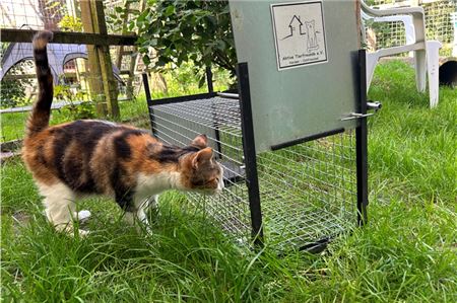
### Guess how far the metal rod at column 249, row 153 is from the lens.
107 centimetres.

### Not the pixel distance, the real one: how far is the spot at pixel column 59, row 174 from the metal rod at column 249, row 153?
51 centimetres.

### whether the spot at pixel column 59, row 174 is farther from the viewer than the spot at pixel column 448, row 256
Yes.

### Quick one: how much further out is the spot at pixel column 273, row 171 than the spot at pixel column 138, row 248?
48 centimetres.

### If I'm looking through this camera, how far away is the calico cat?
127 centimetres.

